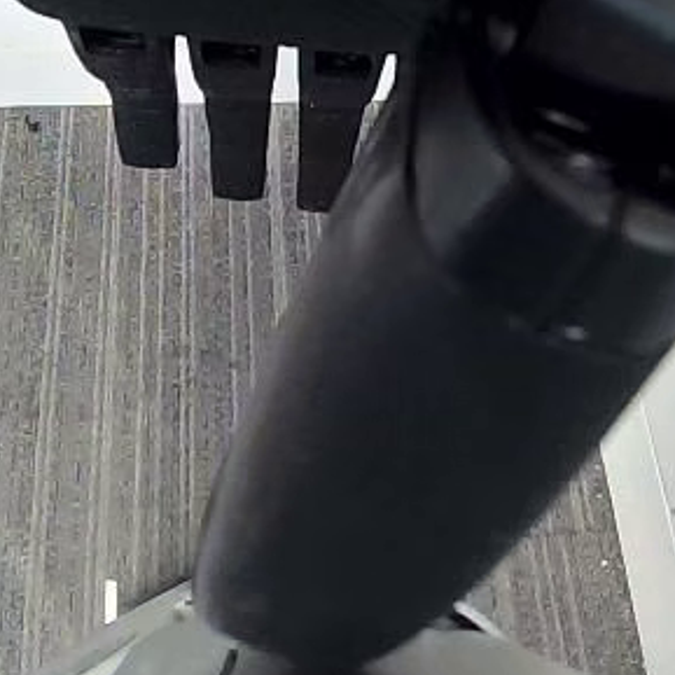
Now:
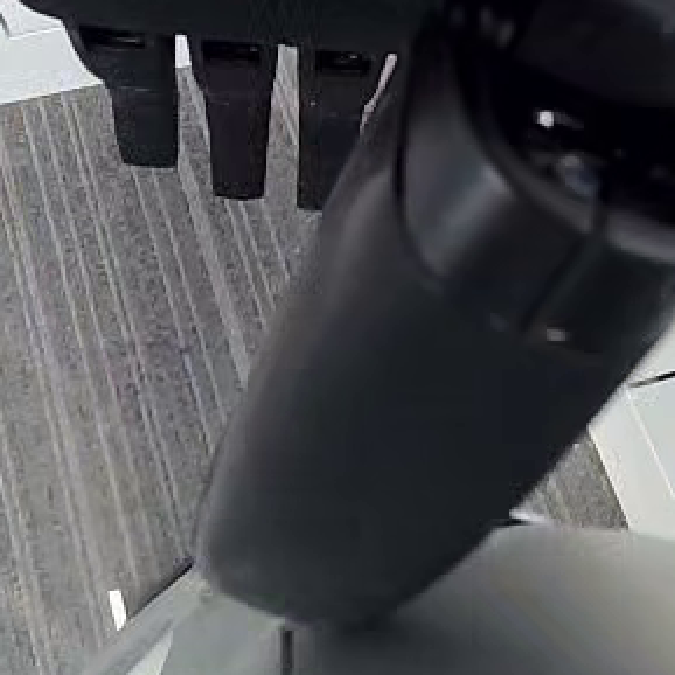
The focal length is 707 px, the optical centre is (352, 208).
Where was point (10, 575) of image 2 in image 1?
[22, 539]
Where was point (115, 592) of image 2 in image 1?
[112, 582]
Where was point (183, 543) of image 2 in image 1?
[186, 551]
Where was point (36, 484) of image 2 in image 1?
[68, 459]
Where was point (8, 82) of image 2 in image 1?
hidden
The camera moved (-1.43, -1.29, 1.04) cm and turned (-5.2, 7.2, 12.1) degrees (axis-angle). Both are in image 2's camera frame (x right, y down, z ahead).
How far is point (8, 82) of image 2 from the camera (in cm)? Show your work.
In image 1: hidden, so can't triangulate
Estimated depth: about 66.9 cm
